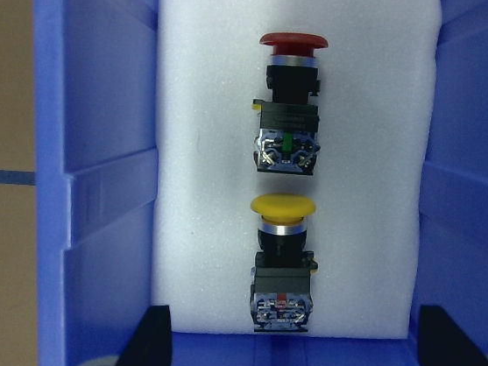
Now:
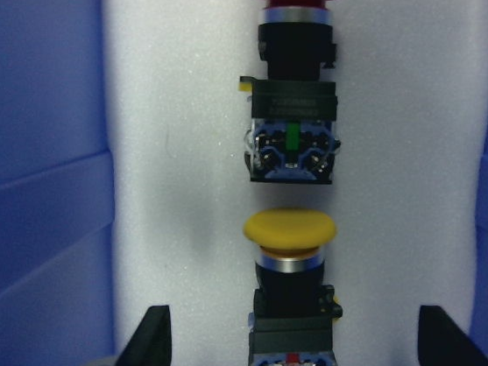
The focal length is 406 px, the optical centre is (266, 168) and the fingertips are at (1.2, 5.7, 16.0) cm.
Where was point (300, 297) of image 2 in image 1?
[288, 253]
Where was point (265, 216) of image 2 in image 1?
[266, 196]
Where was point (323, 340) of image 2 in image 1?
[303, 285]
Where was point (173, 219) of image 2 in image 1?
[200, 198]
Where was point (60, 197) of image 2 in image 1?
[124, 178]
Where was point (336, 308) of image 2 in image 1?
[314, 263]
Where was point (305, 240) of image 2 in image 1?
[293, 212]
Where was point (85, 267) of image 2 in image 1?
[136, 229]
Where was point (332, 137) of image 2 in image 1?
[314, 143]
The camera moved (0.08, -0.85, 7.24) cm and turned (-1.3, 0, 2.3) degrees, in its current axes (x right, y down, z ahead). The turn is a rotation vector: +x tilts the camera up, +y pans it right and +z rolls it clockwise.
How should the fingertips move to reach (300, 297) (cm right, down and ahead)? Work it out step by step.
In image 1: (288, 253)
Lens distortion: small
Corrected for the turn = (288, 253) rotated by (1.3, 0, -2.3) degrees = (291, 242)
Shift in y = 242 - 297 = -55 px
Pixels from centre = 242 - 168 = 74 px
Depth = (focal length × move down - pixels from centre × move ahead) / shift = (406 × (-0.85) - 74 × 7.24) / (-55) = (-345.1 - 535.76) / (-55) = -880.86 / (-55) = 16.0 cm
Right of the camera = (x - centre x) × depth / focal length = (300 - 266) × 16.0 / 406 = 1.3 cm
Down from the camera = (y - centre y) × depth / focal length = (297 - 168) × 16.0 / 406 = 5.1 cm
From the fingertips = (right, down, depth) - fingertips = (1.3, 5.1, 16.0) - (1.2, 5.7, 16.0) = (0.1, -0.6, 0.0) cm
Between the fingers? yes
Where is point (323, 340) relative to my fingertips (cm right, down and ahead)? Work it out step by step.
In image 1: (303, 285)
Lens distortion: small
Corrected for the turn = (303, 285) rotated by (1.3, 0, -2.3) degrees = (307, 274)
Shift in y = 274 - 340 = -66 px
Pixels from centre = 274 - 168 = 106 px
Depth = (focal length × move down - pixels from centre × move ahead) / shift = (406 × (-0.85) - 106 × 7.24) / (-66) = (-345.1 - 767.44) / (-66) = -1112.54 / (-66) = 16.9 cm
Right of the camera = (x - centre x) × depth / focal length = (323 - 266) × 16.9 / 406 = 2.4 cm
Down from the camera = (y - centre y) × depth / focal length = (340 - 168) × 16.9 / 406 = 7.2 cm
From the fingertips = (right, down, depth) - fingertips = (2.4, 7.2, 16.9) - (1.2, 5.7, 16.0) = (1.2, 1.5, 0.9) cm
Between the fingers? maybe
